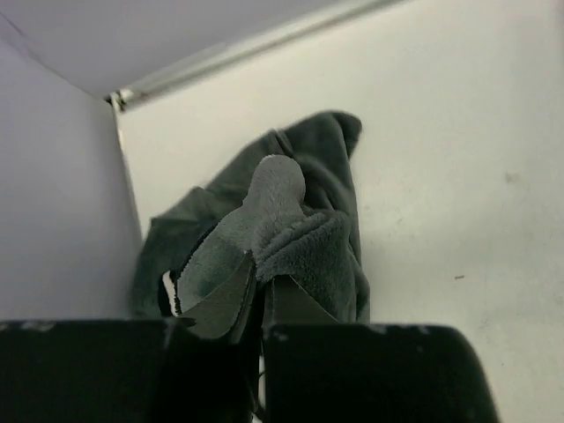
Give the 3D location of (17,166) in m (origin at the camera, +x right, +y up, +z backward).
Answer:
(-0.285, 0.053, -0.370)

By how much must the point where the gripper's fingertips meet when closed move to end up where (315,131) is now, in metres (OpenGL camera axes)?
(0.049, 0.120, -0.277)

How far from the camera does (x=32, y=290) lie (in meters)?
0.35

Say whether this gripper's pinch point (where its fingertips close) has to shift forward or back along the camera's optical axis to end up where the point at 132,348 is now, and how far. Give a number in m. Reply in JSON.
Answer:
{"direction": "back", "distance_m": 0.117}

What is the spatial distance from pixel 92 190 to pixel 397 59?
443mm

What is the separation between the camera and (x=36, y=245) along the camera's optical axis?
0.37 m

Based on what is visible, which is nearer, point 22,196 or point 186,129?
point 22,196

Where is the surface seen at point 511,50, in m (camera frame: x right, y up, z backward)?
(0.278, 0.198, -0.412)

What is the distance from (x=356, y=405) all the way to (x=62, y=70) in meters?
0.57

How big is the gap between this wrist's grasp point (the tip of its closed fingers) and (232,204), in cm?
30.0

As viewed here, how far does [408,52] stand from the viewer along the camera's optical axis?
1.445 ft

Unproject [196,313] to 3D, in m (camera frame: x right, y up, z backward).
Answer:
(-0.019, -0.023, -0.080)

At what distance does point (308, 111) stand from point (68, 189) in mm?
324

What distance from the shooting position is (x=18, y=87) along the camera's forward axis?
1.313 ft

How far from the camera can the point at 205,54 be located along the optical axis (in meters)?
0.50

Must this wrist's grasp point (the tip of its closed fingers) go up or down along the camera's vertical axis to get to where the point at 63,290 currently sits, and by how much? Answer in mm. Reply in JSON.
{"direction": "down", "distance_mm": 67}

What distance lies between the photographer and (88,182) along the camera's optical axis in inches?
18.52

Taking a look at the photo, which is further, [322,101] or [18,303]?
[322,101]

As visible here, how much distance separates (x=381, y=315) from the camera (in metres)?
0.42

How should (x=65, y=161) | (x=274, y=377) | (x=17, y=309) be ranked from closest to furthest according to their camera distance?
(x=274, y=377) → (x=17, y=309) → (x=65, y=161)

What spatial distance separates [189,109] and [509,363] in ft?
1.70

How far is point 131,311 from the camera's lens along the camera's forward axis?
0.47 metres

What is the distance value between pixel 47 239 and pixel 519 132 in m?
0.55

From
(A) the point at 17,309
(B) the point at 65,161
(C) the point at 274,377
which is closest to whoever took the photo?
(C) the point at 274,377

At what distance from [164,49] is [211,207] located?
0.759ft

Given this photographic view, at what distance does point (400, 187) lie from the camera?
427 millimetres

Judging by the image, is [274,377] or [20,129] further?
[20,129]
